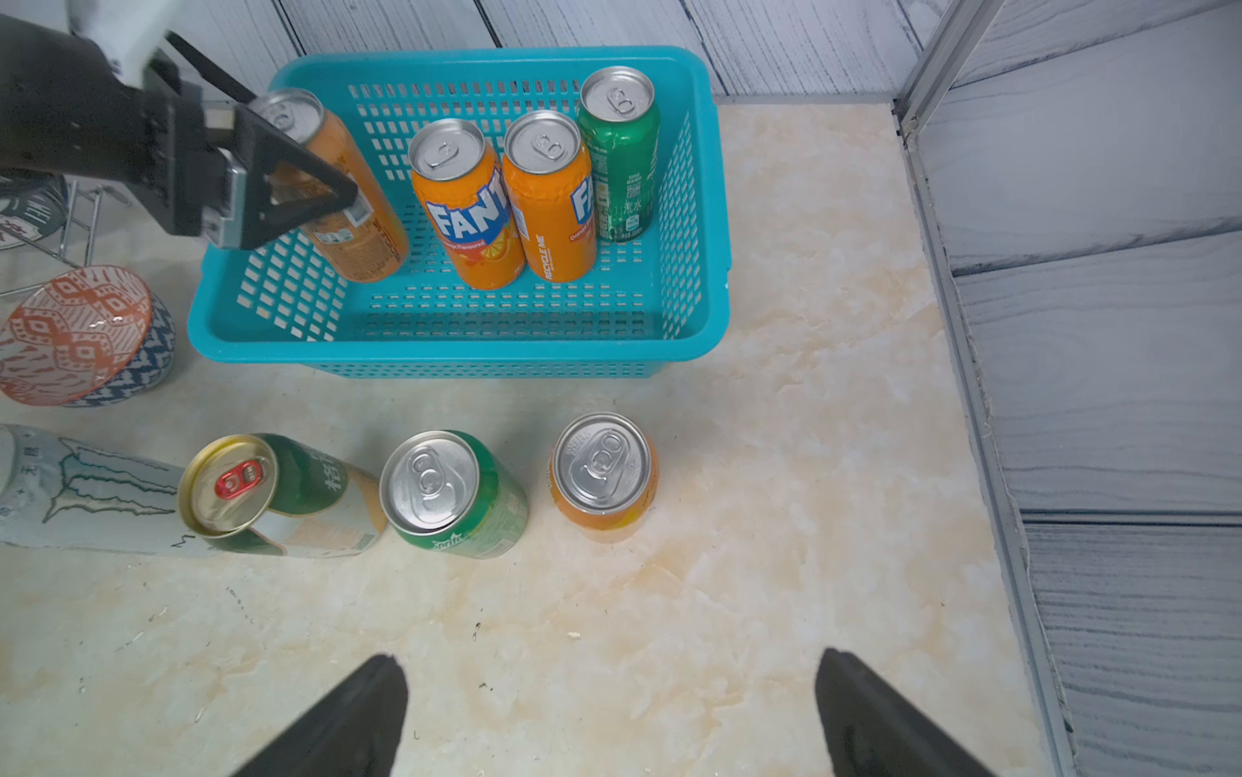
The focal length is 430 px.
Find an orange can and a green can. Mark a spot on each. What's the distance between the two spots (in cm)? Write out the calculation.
Orange can: pixel (545, 152), depth ≈ 29.5 cm
Green can: pixel (618, 111), depth ≈ 31.1 cm
Offset across the image ≈ 6.2 cm
Depth offset = 31.1 - 29.5 = 1.6 cm
Total distance = √(offset across the image² + depth offset²) = √(6.2² + 1.6²) = 6.4 cm
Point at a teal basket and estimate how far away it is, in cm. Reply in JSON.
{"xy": [644, 311], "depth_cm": 38.8}
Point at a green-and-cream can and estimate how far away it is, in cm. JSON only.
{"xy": [269, 497], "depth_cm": 23.4}
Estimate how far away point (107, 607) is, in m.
0.324
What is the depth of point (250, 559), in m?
0.332
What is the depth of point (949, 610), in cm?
31.4
